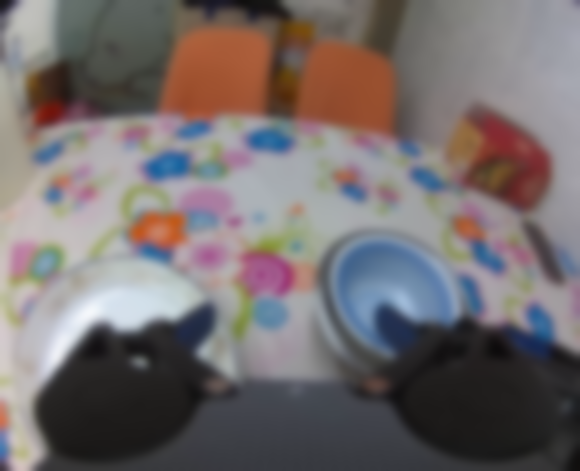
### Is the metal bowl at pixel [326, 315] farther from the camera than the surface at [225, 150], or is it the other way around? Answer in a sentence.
The surface at [225, 150] is the farther one.

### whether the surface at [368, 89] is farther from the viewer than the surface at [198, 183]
Yes.

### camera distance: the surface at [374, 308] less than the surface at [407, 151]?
Yes.

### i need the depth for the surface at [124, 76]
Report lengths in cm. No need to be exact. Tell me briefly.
Somewhere near 104 cm.

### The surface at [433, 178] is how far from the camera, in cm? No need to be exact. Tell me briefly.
About 44 cm from the camera.

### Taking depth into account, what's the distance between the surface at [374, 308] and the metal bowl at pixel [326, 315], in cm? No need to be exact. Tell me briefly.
Approximately 8 cm.

